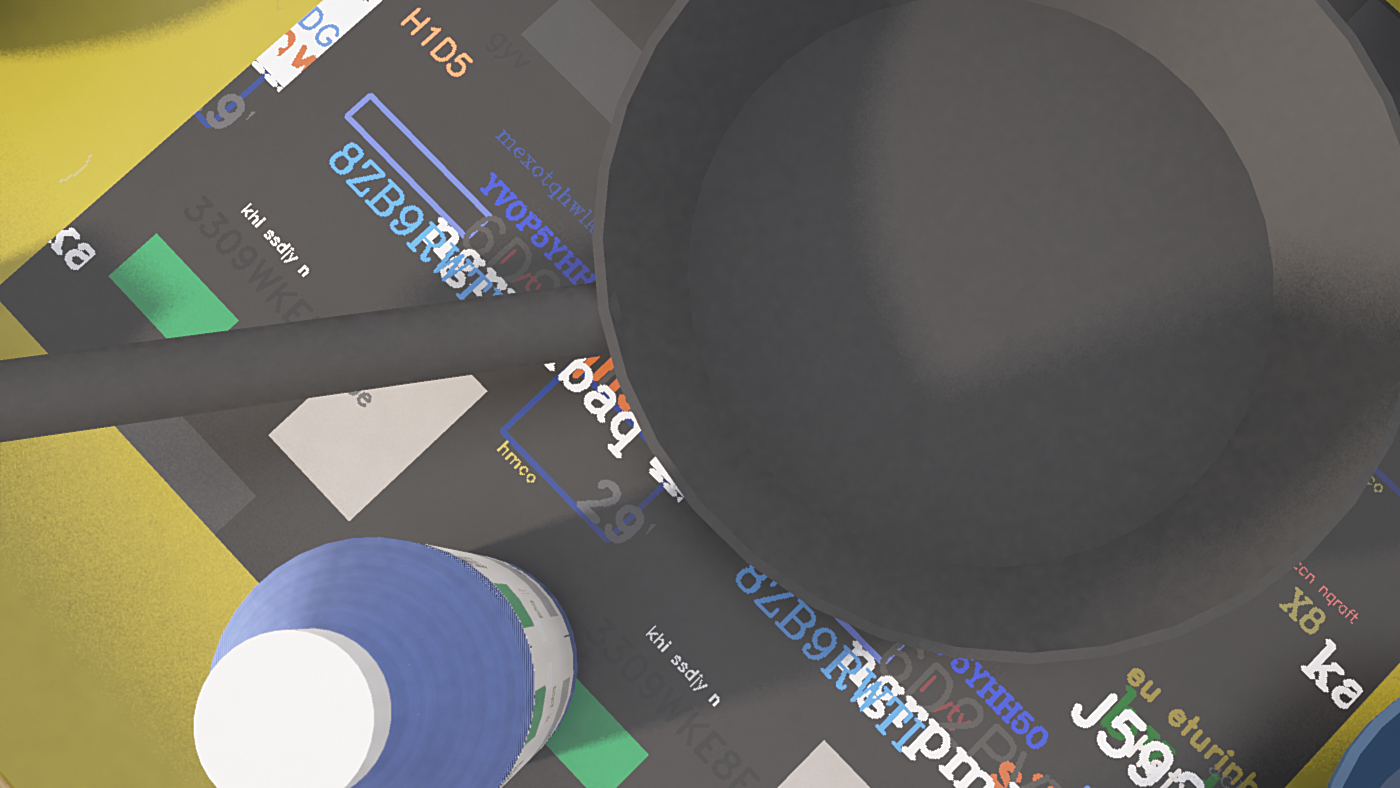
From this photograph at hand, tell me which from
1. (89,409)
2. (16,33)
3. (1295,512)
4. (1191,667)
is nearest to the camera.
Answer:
(89,409)

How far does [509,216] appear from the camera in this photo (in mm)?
422

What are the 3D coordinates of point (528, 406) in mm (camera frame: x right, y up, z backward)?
(-54, -4, -412)

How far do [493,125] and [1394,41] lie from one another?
29.8 centimetres

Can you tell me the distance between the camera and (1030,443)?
40.7 centimetres

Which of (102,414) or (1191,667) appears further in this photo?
(1191,667)

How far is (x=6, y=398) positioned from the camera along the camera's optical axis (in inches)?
13.29

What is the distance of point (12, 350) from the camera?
41.4cm

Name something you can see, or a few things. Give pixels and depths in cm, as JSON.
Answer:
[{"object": "bottle", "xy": [391, 675], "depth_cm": 24.2}]

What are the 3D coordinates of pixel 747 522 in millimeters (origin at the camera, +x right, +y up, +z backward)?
(13, -36, -372)

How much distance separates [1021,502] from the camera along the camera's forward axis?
0.404 metres

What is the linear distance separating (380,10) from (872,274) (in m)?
0.184

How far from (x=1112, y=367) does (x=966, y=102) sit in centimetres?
9.7

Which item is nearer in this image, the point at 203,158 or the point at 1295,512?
the point at 1295,512

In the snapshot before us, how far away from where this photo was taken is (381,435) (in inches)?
16.17

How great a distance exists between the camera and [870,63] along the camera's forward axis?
0.426 m

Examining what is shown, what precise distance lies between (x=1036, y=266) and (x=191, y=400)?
255mm

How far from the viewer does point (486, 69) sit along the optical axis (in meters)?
0.429
